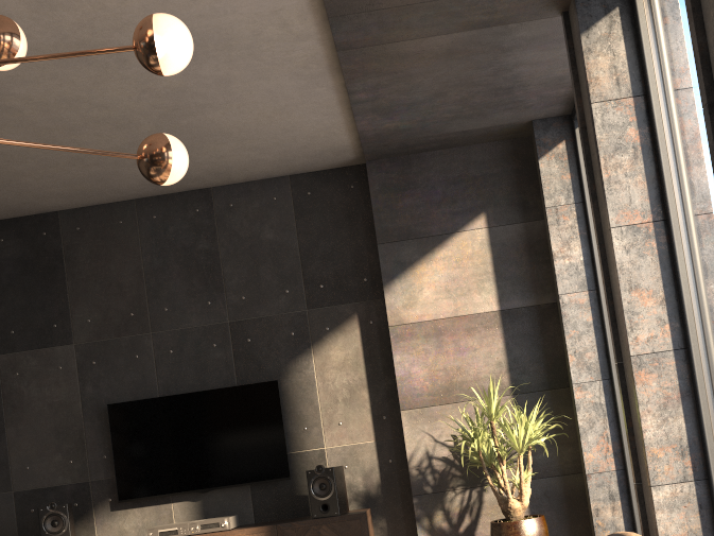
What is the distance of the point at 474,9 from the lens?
4.78m

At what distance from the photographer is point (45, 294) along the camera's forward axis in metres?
7.10

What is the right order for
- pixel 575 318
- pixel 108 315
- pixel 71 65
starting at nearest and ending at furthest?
pixel 71 65, pixel 575 318, pixel 108 315

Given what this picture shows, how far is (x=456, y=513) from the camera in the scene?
6335mm

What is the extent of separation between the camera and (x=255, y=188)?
280 inches

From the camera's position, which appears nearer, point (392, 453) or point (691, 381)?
point (691, 381)

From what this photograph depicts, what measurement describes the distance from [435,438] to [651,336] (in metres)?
2.50

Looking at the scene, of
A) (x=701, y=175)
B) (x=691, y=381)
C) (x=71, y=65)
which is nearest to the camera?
(x=701, y=175)

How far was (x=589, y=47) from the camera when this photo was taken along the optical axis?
453cm

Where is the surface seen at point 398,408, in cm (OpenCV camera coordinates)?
(30, 101, 670)

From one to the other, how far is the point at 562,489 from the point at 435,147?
2.56m

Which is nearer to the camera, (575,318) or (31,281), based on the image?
(575,318)

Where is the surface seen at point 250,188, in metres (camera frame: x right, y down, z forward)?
(-0.78, -0.58, 7.11)

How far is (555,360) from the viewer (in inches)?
255

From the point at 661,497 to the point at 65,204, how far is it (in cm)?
485

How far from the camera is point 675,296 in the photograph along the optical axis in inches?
168

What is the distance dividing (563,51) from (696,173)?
169 cm

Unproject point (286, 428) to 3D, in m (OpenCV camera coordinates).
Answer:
(-0.51, 1.16, 6.75)

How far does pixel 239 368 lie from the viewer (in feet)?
22.5

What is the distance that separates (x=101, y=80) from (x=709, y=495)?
12.1ft

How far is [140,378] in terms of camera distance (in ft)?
22.7

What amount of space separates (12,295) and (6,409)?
85 centimetres

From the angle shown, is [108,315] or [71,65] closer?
[71,65]
